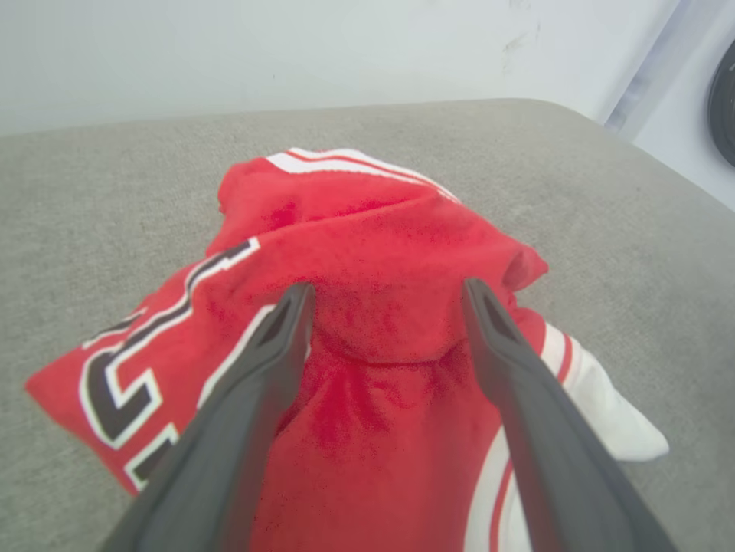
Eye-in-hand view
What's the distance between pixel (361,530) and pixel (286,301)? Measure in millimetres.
about 63 millimeters
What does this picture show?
It shows a crumpled red garment with white and black details lying on a grey surface, with two dark gripper fingers in front of it.
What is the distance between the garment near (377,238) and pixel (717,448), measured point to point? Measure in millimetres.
about 225 millimeters
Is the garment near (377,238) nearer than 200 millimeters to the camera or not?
yes
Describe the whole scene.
A rumpled red piece of clothing with white stripes and black-and-white lettering or numbers lies on a grey surface with a rounded corner. Two dark gripper fingers reach in from the bottom of the view. Behind the surface is a pale, plain background, with part of a dark round object at the right edge.
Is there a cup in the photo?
No, there is no cup in view.
